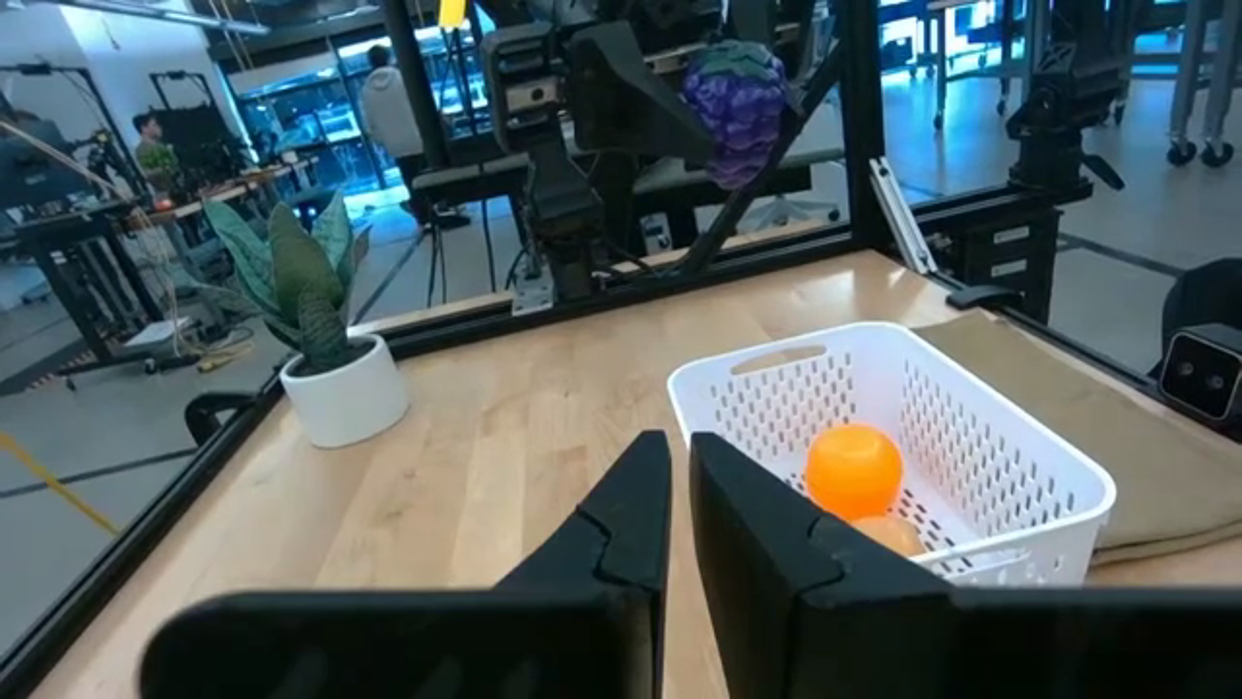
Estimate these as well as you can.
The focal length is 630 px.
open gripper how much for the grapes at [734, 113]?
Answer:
~4.1cm.
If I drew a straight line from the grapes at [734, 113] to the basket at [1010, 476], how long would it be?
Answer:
~20.7cm.
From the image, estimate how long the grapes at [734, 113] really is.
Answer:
~5.9cm.
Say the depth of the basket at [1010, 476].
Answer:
~28.8cm.
